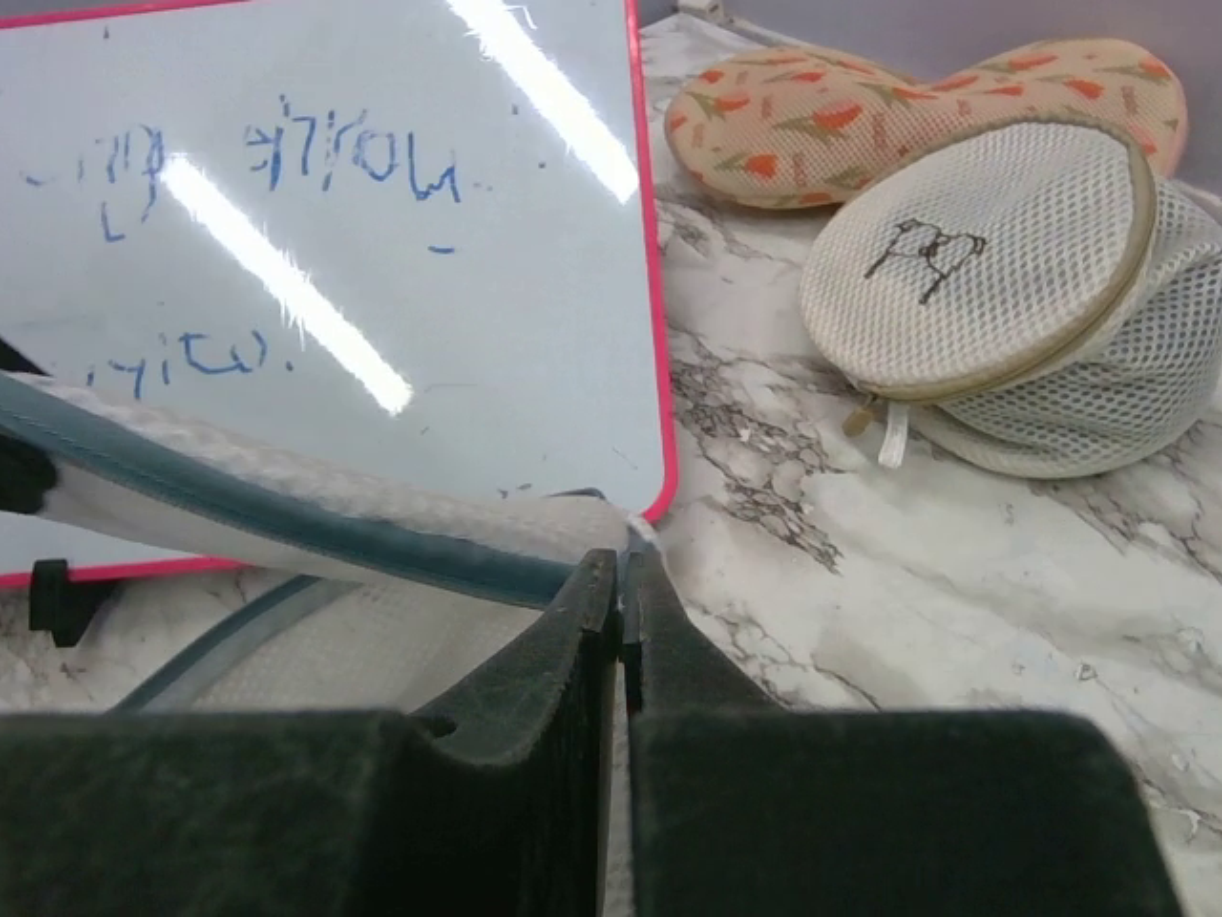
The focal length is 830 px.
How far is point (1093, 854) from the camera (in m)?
0.031
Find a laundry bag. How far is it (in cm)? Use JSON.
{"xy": [1020, 281], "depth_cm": 33.4}
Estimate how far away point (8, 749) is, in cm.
3.3
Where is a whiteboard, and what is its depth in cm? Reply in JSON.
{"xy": [285, 209], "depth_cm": 39.7}
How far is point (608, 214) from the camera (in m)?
0.388
